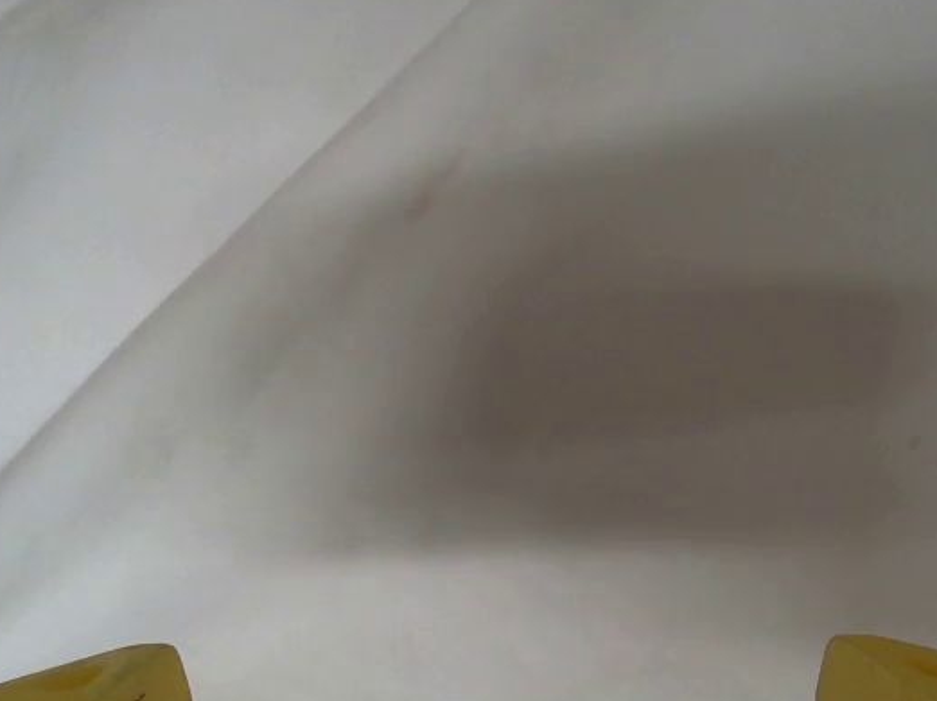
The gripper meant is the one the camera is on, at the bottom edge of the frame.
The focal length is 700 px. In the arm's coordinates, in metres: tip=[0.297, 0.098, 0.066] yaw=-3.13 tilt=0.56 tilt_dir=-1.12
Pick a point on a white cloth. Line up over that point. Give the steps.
White cloth: pixel (620, 370)
Where the gripper would land: (567, 592)
Error right in the image ≈ 0.012 m
Error up in the image ≈ 0.046 m
Image right, in the arm's axes = (cos(yaw), sin(yaw)) = (cos(-3.13), sin(-3.13)) = (-1.000, -0.012)
Image up, in the arm's axes = (-sin(yaw), cos(yaw)) = (0.012, -1.000)
Move = error right × image right + error up × image up = 0.012 × (-1.000, -0.012) + 0.046 × (0.012, -1.000) = (-0.011, -0.046) m
New position = tip + move = (0.297, 0.098) + (-0.011, -0.046) = (0.286, 0.052) m
Length of the move = √((-0.011)² + (-0.046)²) = 0.047 m
Lined up before moving (within 0.02 m)? 0.047 ≥ 0.02, so no
